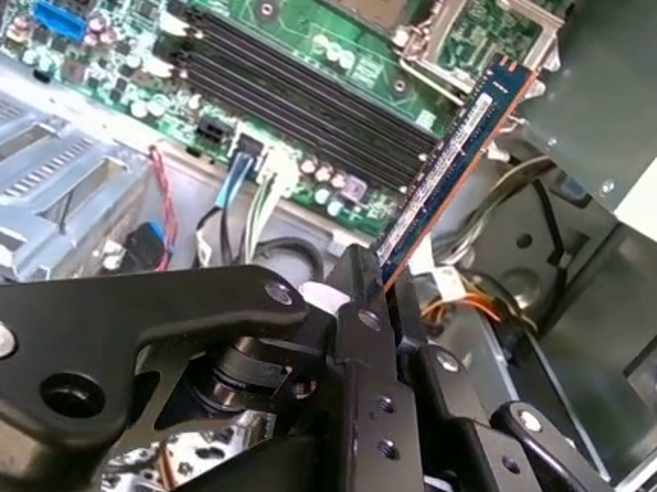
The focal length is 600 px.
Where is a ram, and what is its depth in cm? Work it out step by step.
Location: (468, 142)
Edge pixels: (381, 268), (517, 64)
Size in pixels = sqrt((517 - 381)**2 + (268 - 64)**2) = 245 px
True size ~ 5.4 cm
Distance from the camera = focal length * true size / size in pixels = 600 * 5.4 / 245 = 13.2 cm
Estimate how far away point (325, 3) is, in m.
0.291
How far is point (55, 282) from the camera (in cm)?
8.2
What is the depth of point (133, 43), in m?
0.296
